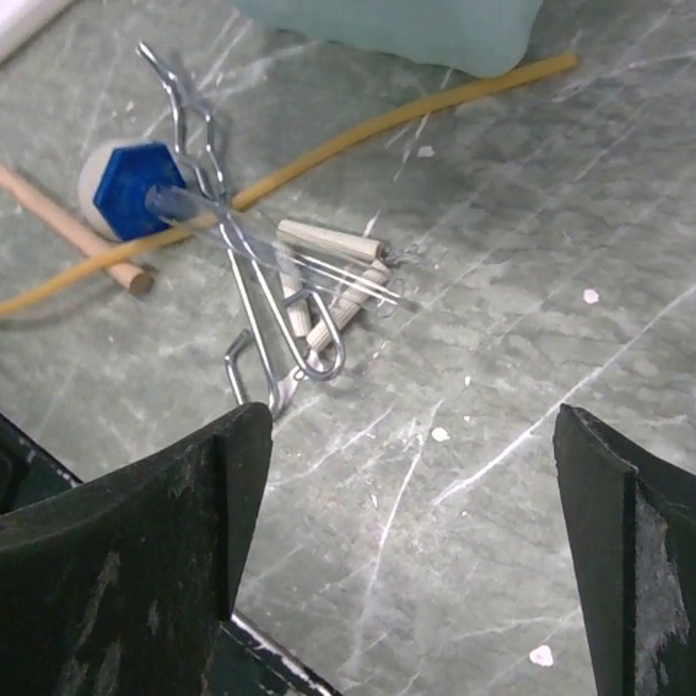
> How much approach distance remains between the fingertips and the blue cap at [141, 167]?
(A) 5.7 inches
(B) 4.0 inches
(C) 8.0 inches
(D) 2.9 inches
C
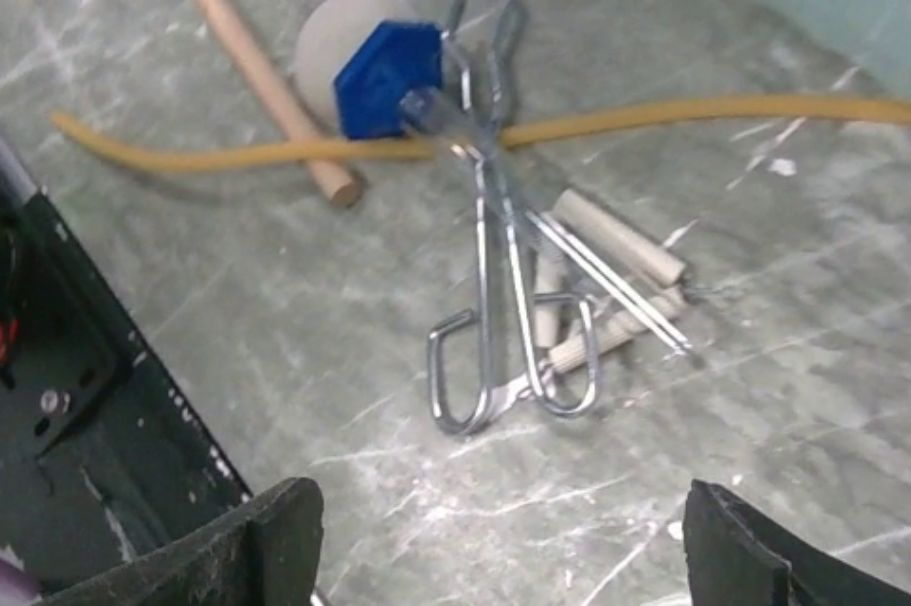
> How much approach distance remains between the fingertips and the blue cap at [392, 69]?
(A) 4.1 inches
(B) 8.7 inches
B
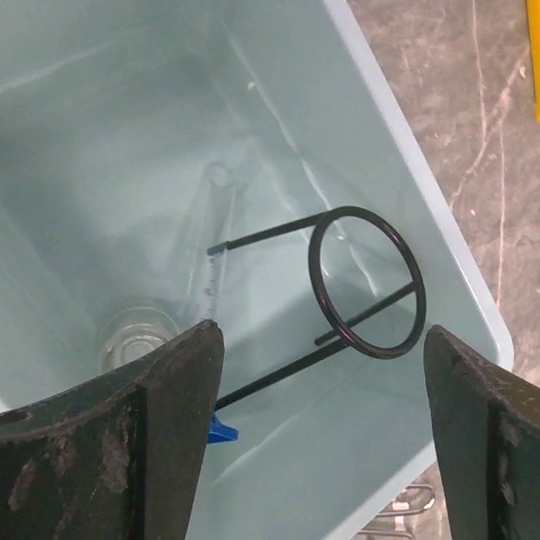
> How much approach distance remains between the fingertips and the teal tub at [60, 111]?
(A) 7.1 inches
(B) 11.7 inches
A
